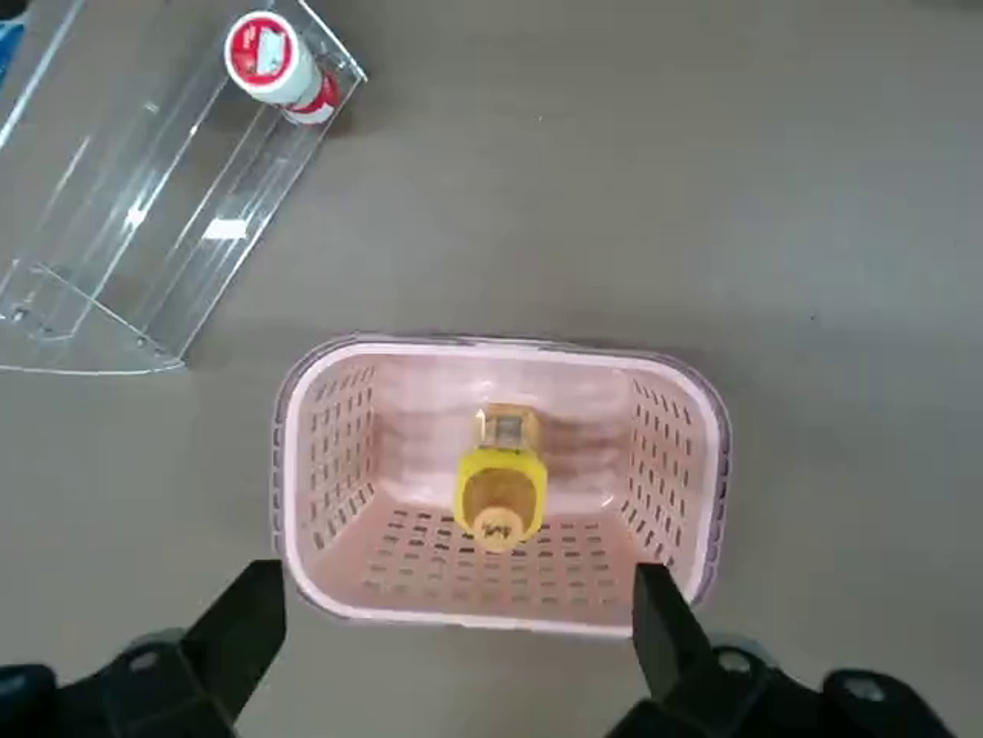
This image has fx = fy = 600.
width of the basket in scene (metres): 0.202
direct distance the basket at (499, 592)–the drink at (499, 478) (metres): 0.118
longest side of the basket (metres): 0.300
the basket distance to camera (metres): 0.445
the drink depth from viewpoint (metres): 0.377
